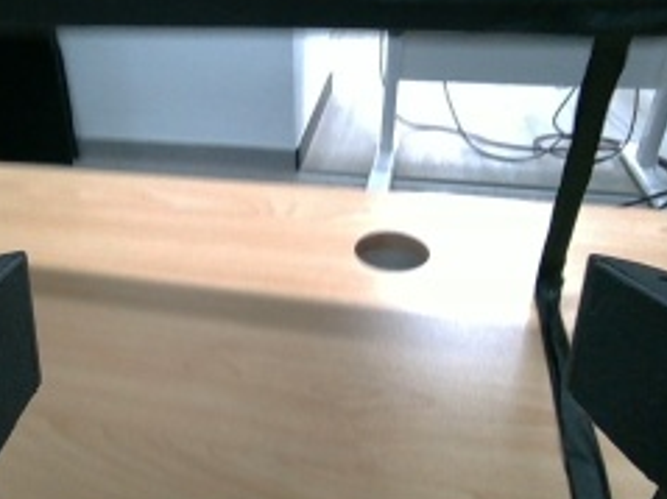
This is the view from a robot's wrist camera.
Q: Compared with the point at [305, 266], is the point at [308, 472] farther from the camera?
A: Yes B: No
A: B
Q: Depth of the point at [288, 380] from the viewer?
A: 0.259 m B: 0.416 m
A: A
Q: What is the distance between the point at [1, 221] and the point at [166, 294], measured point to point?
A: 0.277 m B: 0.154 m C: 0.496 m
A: B
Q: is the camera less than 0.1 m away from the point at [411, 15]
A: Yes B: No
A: B
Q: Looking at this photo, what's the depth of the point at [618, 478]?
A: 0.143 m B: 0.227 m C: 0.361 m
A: B
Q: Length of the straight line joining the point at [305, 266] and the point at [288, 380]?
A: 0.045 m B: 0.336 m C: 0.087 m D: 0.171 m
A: C
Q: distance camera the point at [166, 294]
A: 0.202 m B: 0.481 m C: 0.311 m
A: C
